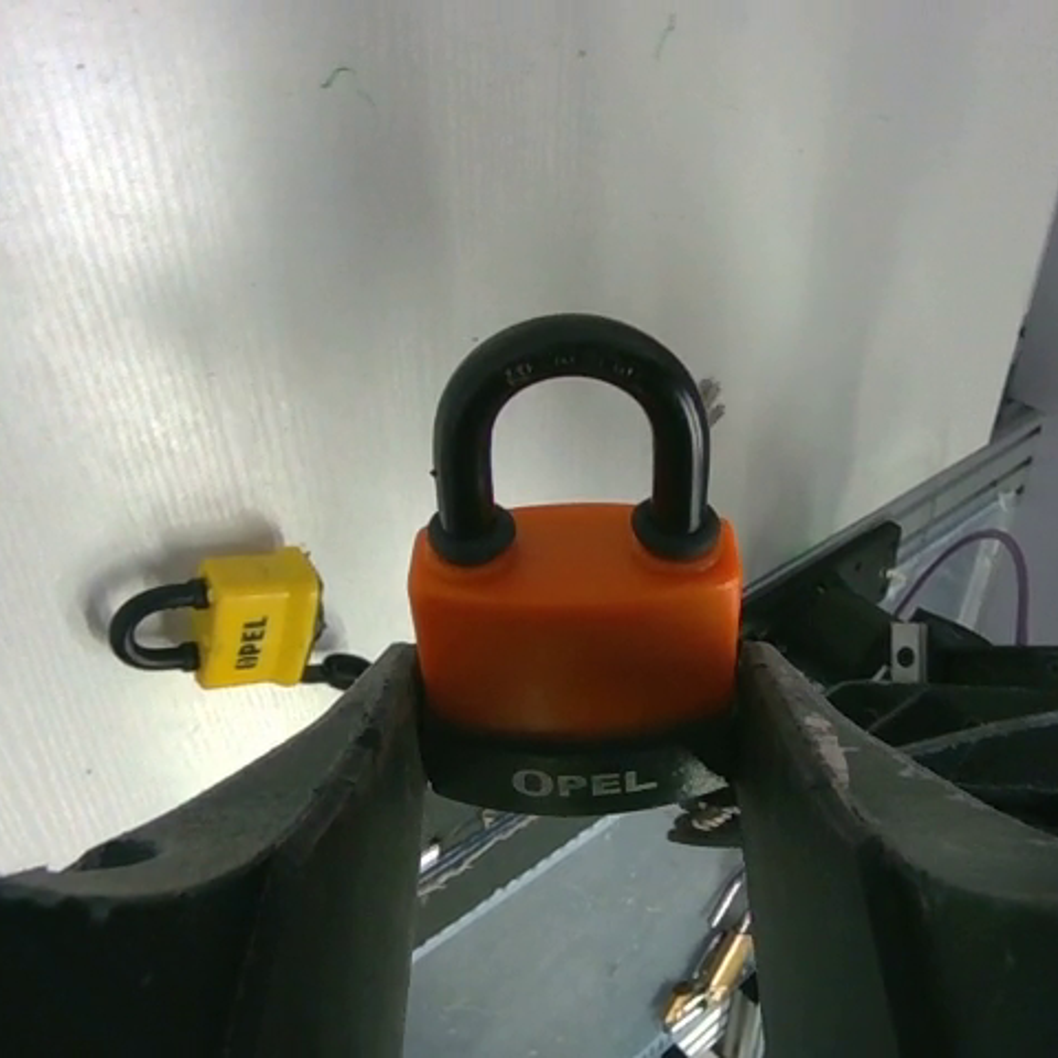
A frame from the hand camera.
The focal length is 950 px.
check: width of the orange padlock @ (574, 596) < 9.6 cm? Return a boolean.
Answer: True
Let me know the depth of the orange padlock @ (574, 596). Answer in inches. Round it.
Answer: 5 in
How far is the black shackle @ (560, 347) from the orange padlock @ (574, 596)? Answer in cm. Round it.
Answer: 3 cm
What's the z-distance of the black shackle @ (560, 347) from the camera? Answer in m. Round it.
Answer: 0.10 m
